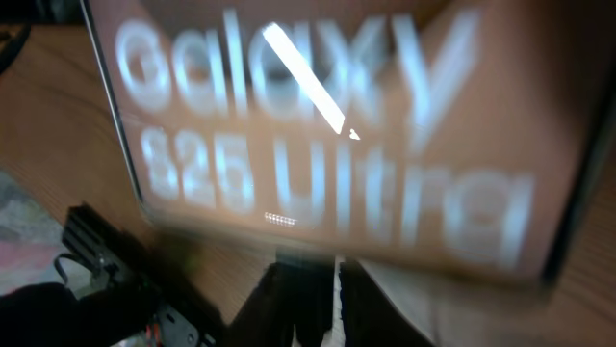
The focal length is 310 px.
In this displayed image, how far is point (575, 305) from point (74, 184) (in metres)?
0.621

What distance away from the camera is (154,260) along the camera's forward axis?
409 mm

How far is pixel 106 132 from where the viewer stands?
1.477ft

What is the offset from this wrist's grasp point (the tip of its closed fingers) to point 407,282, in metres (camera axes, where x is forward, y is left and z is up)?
(0.172, -0.088, -0.060)

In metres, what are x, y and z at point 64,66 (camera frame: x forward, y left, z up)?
(0.496, 0.385, 0.169)

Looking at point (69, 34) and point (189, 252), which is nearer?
point (189, 252)

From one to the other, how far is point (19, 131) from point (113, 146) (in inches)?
10.91

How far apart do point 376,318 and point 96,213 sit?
0.519 metres

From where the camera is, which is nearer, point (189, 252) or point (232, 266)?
point (232, 266)

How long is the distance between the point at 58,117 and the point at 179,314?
396 mm

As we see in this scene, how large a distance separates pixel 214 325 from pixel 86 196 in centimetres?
29.5

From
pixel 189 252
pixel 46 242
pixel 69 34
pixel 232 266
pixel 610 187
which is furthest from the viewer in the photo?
pixel 46 242

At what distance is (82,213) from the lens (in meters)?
0.465

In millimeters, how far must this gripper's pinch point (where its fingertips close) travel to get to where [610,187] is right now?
236

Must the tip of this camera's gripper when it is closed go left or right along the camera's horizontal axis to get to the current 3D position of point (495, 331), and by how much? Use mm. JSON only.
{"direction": "right", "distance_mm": 147}

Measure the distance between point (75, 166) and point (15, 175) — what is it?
19.8 cm

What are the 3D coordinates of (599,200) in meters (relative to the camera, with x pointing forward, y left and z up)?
(0.210, -0.200, -0.020)

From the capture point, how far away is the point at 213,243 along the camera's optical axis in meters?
0.363

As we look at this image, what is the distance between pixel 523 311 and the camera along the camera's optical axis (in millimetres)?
230

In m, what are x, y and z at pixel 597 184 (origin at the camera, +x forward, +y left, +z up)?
(0.210, -0.198, -0.008)

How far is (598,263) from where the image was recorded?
0.692 feet

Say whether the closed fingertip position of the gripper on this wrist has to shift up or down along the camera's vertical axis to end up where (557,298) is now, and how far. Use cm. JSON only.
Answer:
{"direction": "down", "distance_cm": 5.5}

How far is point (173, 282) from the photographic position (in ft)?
1.292

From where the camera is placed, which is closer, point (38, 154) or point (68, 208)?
point (68, 208)

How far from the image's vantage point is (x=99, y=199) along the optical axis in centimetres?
46.0

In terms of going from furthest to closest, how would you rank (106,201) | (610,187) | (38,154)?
(38,154) > (106,201) > (610,187)

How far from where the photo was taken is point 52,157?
517mm
